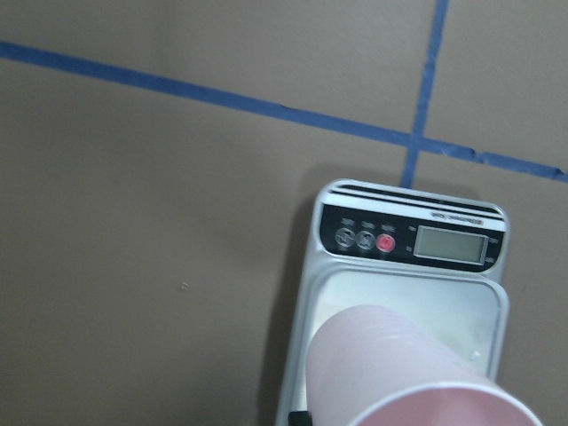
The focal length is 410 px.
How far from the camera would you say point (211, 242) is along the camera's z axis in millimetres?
281

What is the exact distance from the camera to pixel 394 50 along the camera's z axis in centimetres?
29.3

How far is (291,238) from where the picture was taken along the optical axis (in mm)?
291

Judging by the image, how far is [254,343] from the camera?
29.3 centimetres

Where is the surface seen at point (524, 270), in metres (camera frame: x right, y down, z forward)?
(0.191, 0.044, 0.329)

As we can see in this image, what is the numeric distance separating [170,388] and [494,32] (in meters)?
0.348

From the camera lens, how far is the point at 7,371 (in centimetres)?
26.5

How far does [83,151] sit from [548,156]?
34.0 centimetres

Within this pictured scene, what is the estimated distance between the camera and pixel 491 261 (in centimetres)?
29.9

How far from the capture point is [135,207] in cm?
27.0

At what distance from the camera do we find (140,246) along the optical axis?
0.273 metres

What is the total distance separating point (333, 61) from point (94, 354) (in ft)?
0.837

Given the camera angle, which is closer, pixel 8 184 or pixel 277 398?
pixel 8 184

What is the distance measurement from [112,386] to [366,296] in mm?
181

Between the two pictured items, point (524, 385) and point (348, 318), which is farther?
point (524, 385)

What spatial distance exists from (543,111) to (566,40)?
0.058 m

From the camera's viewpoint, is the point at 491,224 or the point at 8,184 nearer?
the point at 8,184

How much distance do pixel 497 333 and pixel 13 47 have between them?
1.204 ft

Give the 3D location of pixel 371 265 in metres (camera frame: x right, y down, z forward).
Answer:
(0.059, 0.034, 0.278)

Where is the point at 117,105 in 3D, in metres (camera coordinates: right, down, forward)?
(-0.106, -0.070, 0.262)

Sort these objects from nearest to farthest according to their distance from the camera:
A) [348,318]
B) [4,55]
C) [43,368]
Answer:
[348,318] < [4,55] < [43,368]

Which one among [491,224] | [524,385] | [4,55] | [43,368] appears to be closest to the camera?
[4,55]

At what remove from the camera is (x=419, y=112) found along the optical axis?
11.84 inches
